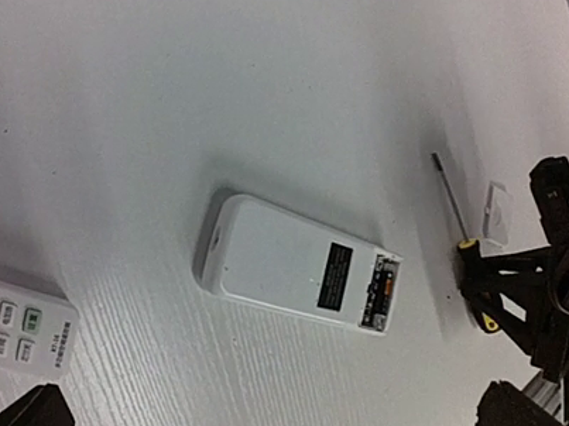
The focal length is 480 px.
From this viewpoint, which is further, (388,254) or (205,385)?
(388,254)

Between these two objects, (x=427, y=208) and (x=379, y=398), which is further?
(x=427, y=208)

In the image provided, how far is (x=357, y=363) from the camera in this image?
304 millimetres

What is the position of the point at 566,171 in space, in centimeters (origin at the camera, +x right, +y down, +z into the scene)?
(17.6, -2.3, 26.4)

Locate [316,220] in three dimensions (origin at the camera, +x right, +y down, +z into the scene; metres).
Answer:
(0.018, 0.004, 0.268)

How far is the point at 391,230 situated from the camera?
323 mm

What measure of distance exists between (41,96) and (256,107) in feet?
0.386

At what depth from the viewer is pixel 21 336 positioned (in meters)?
0.176

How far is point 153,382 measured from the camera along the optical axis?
0.227 metres

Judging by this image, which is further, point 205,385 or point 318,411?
point 318,411

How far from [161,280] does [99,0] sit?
14.5 centimetres

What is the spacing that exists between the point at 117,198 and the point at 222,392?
0.386 feet

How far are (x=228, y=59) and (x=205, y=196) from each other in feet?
0.253

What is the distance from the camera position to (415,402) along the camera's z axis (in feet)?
1.107

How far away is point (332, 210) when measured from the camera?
0.294 metres

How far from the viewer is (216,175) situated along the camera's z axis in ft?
0.821

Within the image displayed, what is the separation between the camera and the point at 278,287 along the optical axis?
9.84 inches
